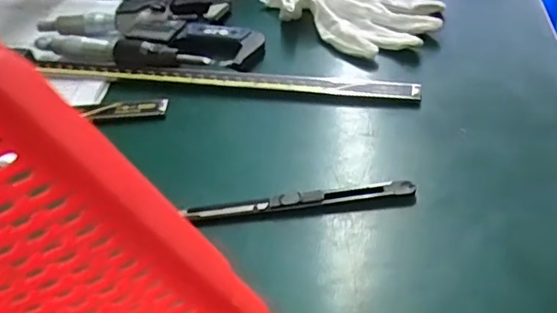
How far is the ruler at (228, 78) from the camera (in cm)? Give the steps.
Edges: (35, 63), (422, 92)
Actual size ~ 29.7 cm
Size in the image = sqrt((422 - 35)**2 + (92 - 63)**2) = 388 px
Focal length ~ 550 px
Depth = focal length * actual size / size in the image = 550 * 29.7 / 388 = 42.1 cm
